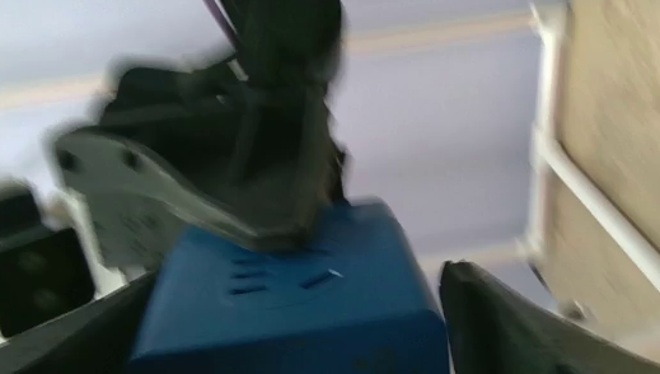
sensor-to-spot at 244,293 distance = 11 cm
closer one (the spot at 282,130, the spot at 579,295) = the spot at 282,130
the spot at 181,283 distance from lens = 12 cm
